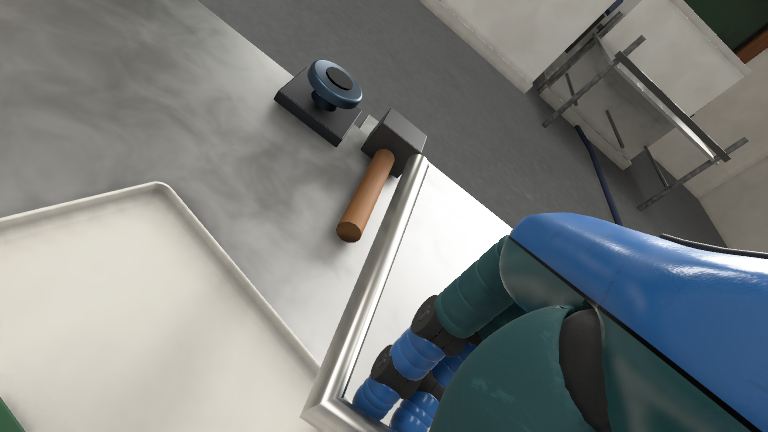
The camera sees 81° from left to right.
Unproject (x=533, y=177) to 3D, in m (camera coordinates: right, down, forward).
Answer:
(1.135, -0.292, 3.431)

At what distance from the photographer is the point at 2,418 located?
0.20 m

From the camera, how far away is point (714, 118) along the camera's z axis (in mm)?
6829

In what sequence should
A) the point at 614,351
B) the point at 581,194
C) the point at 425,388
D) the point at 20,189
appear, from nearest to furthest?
1. the point at 614,351
2. the point at 425,388
3. the point at 20,189
4. the point at 581,194

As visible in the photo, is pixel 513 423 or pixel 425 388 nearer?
pixel 513 423

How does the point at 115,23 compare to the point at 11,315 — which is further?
the point at 115,23

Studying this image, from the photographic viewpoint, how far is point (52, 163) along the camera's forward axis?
314 millimetres

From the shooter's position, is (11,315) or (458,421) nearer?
(458,421)

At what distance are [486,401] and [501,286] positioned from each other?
5.7cm

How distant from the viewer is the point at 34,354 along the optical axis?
0.23 metres

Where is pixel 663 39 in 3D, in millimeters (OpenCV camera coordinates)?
(2857, -1804, 4620)

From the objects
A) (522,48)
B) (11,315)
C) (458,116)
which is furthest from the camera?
(522,48)

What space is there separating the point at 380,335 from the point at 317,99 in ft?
0.95

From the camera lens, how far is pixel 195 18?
0.52 meters

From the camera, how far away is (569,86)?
4673 millimetres

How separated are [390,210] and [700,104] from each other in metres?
5.88

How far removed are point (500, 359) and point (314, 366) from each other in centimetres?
26.1

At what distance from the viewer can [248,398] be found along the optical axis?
0.29 m

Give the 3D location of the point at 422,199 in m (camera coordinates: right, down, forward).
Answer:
(0.049, -0.021, 0.581)

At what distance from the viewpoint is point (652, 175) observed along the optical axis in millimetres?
6419

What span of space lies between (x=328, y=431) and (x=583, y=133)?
18.365 ft

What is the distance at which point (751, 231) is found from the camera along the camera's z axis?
20.933 feet

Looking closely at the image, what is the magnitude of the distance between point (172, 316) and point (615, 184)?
524.3cm
